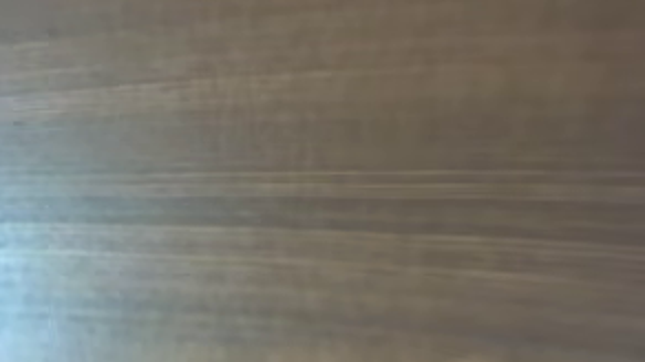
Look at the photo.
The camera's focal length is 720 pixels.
Estimate the true distance between the spot at <91, 32> and the spot at <568, 312>.
24.6 cm

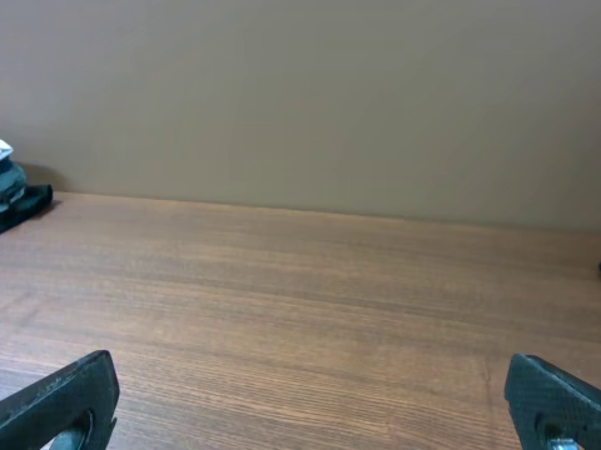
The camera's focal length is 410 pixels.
Estimate the true distance between the spot at <94, 188> and the spot at <74, 85>.
17.7 cm

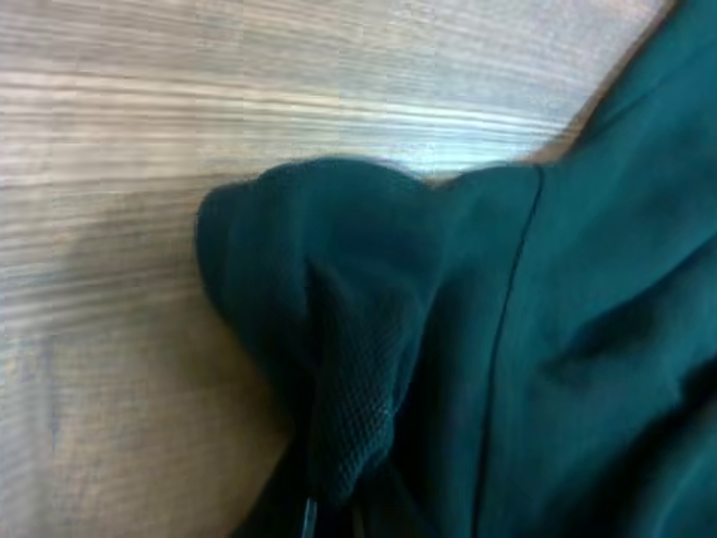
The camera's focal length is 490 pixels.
Estimate the true distance between the spot at <508, 208> and the spot at <87, 41>.
11.6 cm

